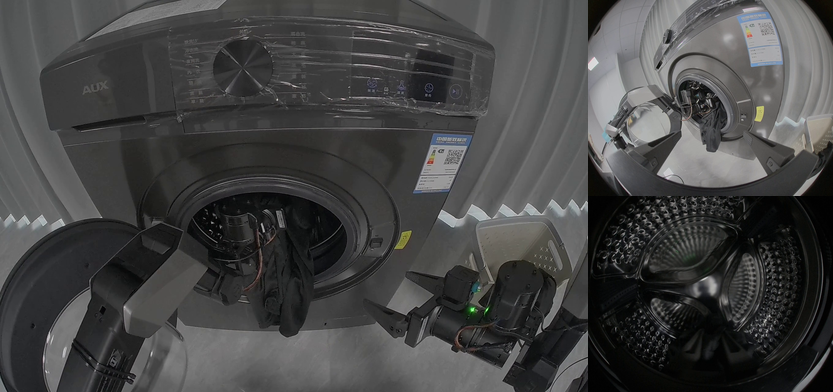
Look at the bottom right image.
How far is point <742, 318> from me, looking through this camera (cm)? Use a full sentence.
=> Along the camera's viewing axis, point <742, 318> is 27.8 cm out.
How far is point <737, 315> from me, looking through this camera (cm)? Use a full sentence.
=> Along the camera's viewing axis, point <737, 315> is 27.7 cm out.
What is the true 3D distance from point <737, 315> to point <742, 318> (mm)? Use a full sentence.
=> Measured point to point, point <737, 315> and point <742, 318> are 34 mm apart.
